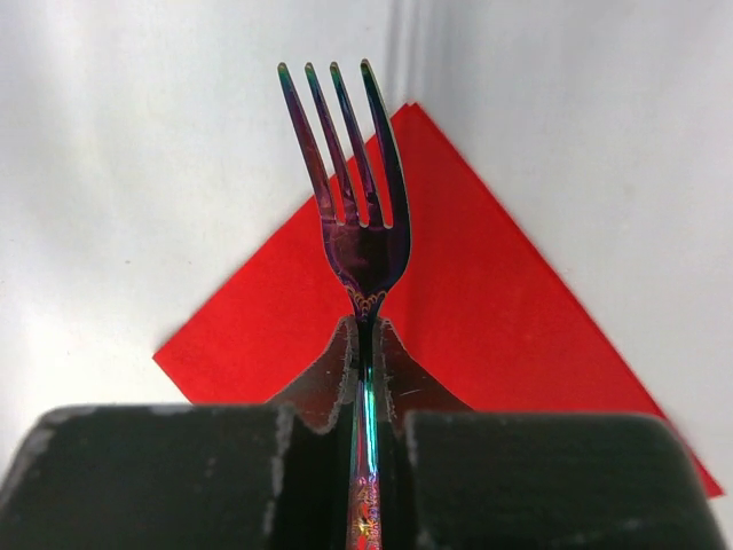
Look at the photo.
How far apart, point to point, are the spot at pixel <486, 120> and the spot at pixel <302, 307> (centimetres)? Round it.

Straight line: 11 cm.

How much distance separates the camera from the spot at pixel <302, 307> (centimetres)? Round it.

Its depth is about 21 cm.

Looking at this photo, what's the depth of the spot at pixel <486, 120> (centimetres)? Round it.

16 cm or so.

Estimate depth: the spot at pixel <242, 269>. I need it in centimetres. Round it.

Around 21 cm.

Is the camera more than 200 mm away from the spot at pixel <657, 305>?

No.

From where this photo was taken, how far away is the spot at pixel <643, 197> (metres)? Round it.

Depth: 0.15 m.

